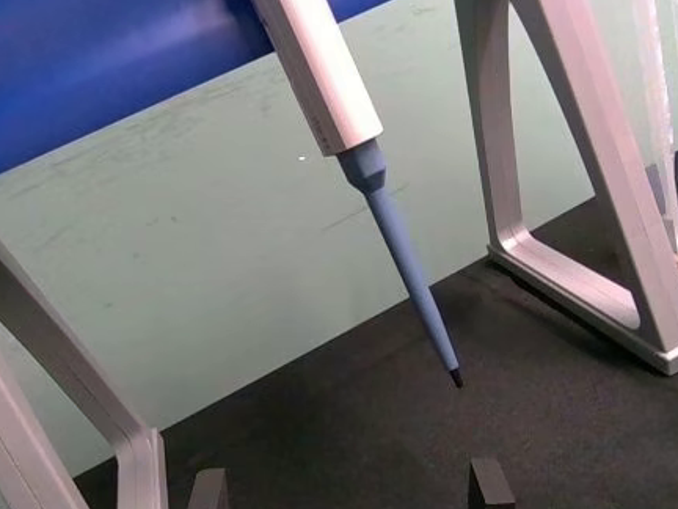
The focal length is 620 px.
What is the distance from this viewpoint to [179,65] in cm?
23.6

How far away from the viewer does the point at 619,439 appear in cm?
28.2

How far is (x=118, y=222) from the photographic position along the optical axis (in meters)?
0.639

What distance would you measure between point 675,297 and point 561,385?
7.0 centimetres

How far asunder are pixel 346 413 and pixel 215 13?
0.754 ft

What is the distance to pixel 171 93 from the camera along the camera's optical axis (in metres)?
0.243

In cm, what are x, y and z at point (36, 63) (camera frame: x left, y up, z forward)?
(11.3, 7.1, 22.5)

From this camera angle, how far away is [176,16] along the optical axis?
0.231 metres

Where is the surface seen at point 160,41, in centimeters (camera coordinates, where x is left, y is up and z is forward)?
(6.8, 8.1, 23.1)

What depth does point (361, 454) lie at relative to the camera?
0.329 m

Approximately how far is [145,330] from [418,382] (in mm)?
418

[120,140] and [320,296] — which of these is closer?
[120,140]

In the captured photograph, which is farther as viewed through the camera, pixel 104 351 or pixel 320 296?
pixel 320 296

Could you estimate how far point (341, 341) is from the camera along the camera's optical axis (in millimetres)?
426

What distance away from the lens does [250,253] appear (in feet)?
2.315

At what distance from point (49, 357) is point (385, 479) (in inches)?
7.34

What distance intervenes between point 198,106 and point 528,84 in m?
0.418

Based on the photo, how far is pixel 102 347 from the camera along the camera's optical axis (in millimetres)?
676

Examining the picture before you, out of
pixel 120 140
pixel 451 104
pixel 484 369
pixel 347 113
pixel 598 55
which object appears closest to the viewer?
pixel 347 113

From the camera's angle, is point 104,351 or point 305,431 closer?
point 305,431

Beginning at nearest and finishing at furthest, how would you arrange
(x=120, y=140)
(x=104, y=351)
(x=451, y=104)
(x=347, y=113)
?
1. (x=347, y=113)
2. (x=120, y=140)
3. (x=104, y=351)
4. (x=451, y=104)

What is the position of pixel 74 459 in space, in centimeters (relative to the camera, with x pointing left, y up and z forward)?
(30.3, -23.5, 70.2)

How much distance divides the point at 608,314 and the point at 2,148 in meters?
0.300
